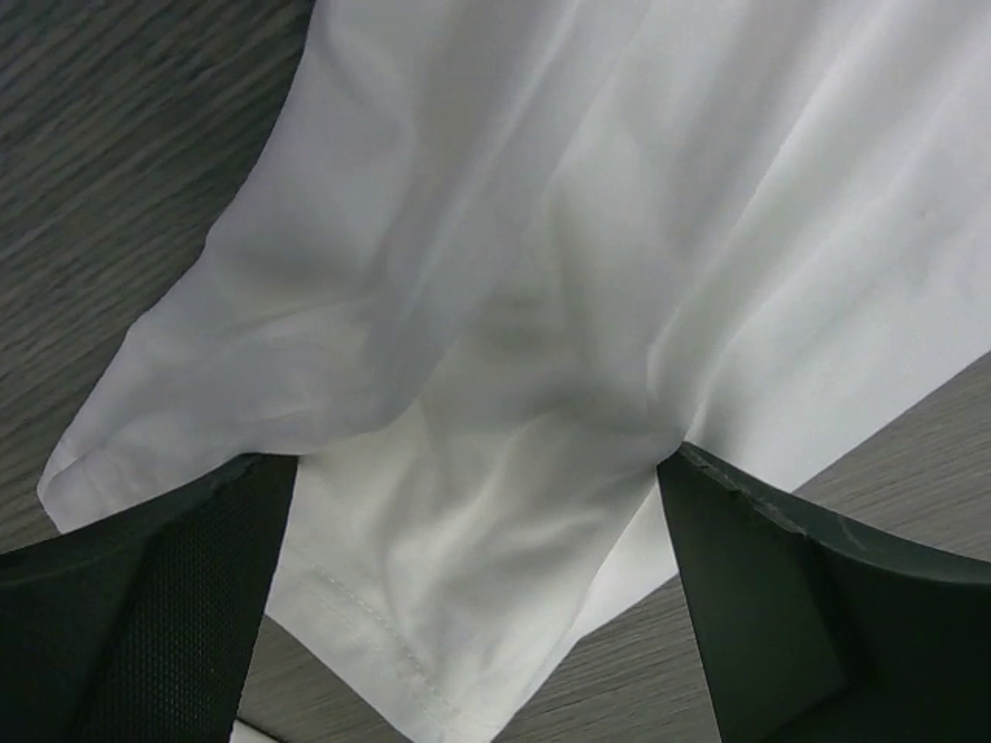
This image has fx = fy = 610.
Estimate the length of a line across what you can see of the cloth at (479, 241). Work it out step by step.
Real span ≈ 14.8 cm
Edges: (277, 122), (840, 454)
Span in the image = sqrt((840 - 277)^2 + (454 - 122)^2) = 654 px
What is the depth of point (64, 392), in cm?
14.3
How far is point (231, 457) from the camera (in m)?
0.14
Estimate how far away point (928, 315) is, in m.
0.13
